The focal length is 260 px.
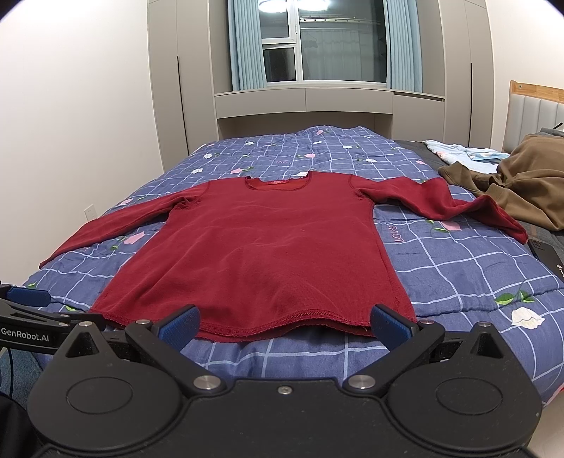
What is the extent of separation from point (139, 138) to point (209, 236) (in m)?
1.773

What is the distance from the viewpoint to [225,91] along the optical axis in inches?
78.48

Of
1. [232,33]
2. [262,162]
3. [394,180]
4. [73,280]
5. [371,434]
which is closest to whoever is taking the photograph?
[371,434]

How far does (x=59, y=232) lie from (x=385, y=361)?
5.026 ft

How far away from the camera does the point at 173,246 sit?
16.00 inches

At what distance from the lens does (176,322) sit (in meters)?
0.105

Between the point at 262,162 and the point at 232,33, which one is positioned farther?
the point at 232,33

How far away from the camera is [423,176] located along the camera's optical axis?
66.3 centimetres

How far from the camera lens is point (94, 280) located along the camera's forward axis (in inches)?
13.64

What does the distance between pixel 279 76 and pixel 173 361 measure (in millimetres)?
2725

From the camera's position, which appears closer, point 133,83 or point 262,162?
point 262,162

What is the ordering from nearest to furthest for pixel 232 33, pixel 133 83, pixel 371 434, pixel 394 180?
pixel 371 434 → pixel 394 180 → pixel 133 83 → pixel 232 33

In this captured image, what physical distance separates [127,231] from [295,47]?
8.116 ft

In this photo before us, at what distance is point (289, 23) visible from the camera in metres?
1.918

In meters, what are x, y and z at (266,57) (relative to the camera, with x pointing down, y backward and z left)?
(-1.803, -2.114, 0.185)

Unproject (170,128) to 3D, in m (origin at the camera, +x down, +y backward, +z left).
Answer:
(-0.947, -1.904, 0.954)

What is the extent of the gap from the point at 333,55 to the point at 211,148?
1850 mm

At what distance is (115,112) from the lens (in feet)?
4.446

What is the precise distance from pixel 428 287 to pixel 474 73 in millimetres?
2337

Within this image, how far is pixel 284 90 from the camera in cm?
174.5

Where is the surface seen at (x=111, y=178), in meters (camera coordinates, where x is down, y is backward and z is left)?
(-0.419, -1.420, 1.139)

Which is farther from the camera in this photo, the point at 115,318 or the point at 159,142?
the point at 159,142

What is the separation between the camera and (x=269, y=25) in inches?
76.27
